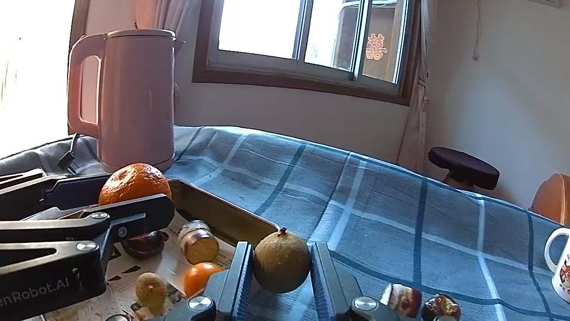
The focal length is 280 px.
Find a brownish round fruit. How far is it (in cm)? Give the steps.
Position in the image: (281, 261)
Edges: (267, 236), (295, 288)
Span in the image = sqrt((295 - 267)^2 + (288 - 236)^2) = 59 px
True span: about 2.5 cm
Distance = focal length * true span / span in the image = 280 * 2.5 / 59 = 11.9 cm
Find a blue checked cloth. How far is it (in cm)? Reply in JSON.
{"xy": [392, 225], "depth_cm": 34.3}
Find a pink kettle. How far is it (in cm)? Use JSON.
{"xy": [131, 127], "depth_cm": 38.1}
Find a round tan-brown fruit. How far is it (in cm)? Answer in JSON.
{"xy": [152, 290], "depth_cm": 17.7}
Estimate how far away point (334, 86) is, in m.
1.600
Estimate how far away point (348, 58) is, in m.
1.744
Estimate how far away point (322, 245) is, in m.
0.115
